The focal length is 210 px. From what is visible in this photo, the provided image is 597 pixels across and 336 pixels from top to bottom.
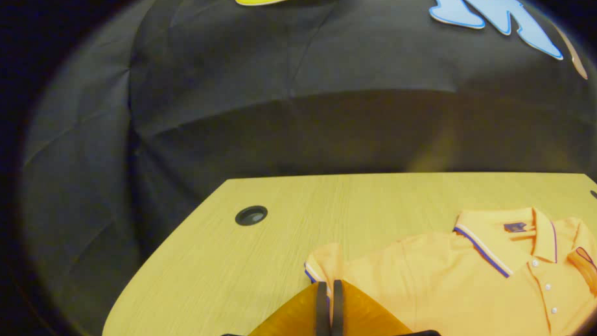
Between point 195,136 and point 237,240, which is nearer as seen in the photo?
point 237,240

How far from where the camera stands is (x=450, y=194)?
0.28m

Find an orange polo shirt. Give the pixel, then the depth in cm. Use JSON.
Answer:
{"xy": [464, 285], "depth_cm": 12.3}

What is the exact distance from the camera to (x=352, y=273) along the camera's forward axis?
0.604ft

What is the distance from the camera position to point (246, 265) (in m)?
0.23

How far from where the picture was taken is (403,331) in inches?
2.16

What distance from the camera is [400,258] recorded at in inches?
7.30

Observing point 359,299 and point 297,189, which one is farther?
point 297,189

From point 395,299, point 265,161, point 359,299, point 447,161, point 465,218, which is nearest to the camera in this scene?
point 359,299

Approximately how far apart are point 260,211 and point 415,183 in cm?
28.0

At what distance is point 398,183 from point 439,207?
9.9 centimetres

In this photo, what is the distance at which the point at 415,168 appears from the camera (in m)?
0.38

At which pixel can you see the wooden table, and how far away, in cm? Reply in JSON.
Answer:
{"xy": [205, 278], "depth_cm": 20.7}

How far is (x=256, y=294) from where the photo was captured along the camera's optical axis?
17.8cm

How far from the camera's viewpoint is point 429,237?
200 millimetres

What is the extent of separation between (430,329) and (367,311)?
0.10 metres

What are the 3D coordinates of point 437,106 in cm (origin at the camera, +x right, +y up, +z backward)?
(25.1, 14.1, -30.8)

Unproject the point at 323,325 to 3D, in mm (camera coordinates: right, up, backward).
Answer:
(9, -83, -70)

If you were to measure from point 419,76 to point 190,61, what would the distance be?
54.0 cm
